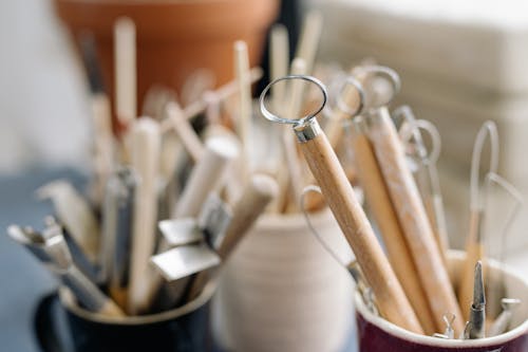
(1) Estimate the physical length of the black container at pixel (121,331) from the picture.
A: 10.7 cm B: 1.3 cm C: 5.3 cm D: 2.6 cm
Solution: A: 10.7 cm
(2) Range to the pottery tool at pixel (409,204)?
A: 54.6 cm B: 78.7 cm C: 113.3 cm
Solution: A: 54.6 cm
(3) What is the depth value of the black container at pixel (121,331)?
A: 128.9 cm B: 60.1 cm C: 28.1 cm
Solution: B: 60.1 cm
